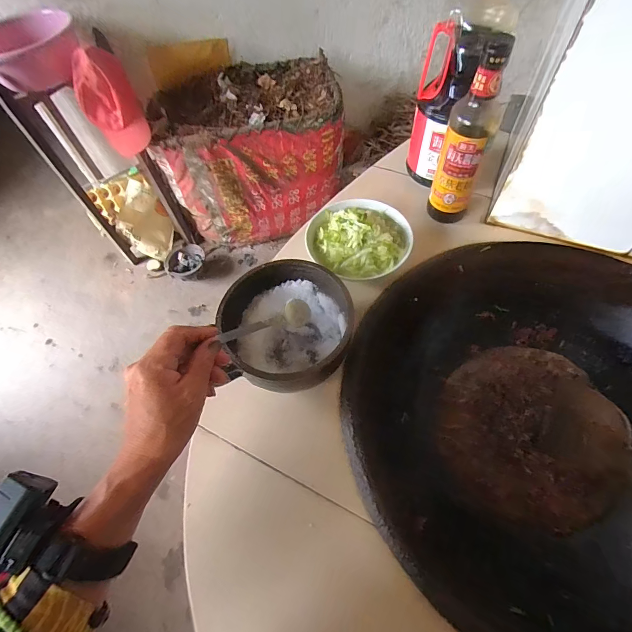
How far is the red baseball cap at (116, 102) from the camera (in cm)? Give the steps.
Opposite edges: (81, 46), (135, 157)
Real size across the view ≈ 37.5 cm
Apparent size = √((135 - 81)² + (157 - 46)²) = 123 px
Focal length ≈ 360 px
Depth = focal length × real size / apparent size = 360 × 37.5 / 123 = 109.8 cm
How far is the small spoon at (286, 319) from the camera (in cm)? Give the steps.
Opposite edges: (213, 341), (309, 306)
Real size across the view ≈ 11.5 cm
Apparent size = √((309 - 213)² + (341 - 306)²) = 102 px
Depth = focal length × real size / apparent size = 360 × 11.5 / 102 = 40.6 cm
